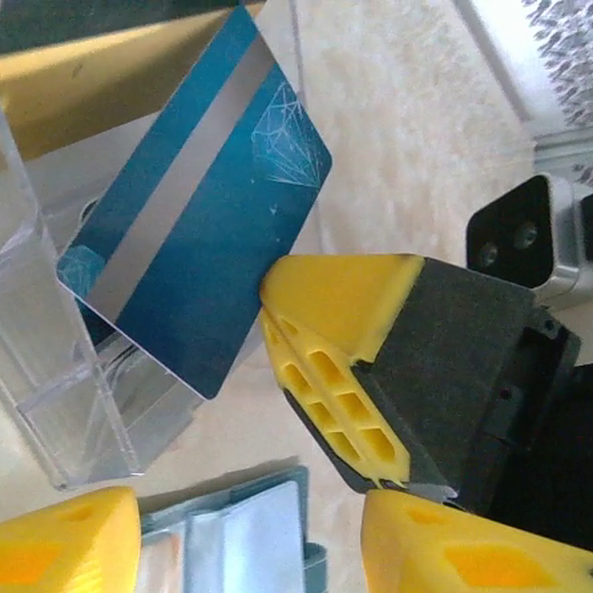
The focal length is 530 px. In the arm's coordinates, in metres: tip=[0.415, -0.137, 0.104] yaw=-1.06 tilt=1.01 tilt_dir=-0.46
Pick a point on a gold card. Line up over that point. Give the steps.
Gold card: at (84, 68)
Where the gripper would land: (3, 453)
Gap right in the image ≈ -0.016 m (measured in the arm's xy plane; from this camera angle, the point appears right of the landing spot)
Gap up in the image ≈ 0.086 m
Image right, in the arm's axes = (cos(yaw), sin(yaw)) = (cos(-1.06), sin(-1.06)) = (0.489, -0.872)
Image up, in the arm's axes = (-sin(yaw), cos(yaw)) = (0.872, 0.489)
Move = gap right · image right + gap up · image up = -0.016 · (0.489, -0.872) + 0.086 · (0.872, 0.489) = (0.067, 0.056) m
Goal = tip + move = (0.415, -0.137) + (0.067, 0.056) = (0.482, -0.081) m
Distance to move = √(0.067² + 0.056²) = 0.087 m
Lined up before moving (within 0.02 m)? 0.087 ≥ 0.02, so no
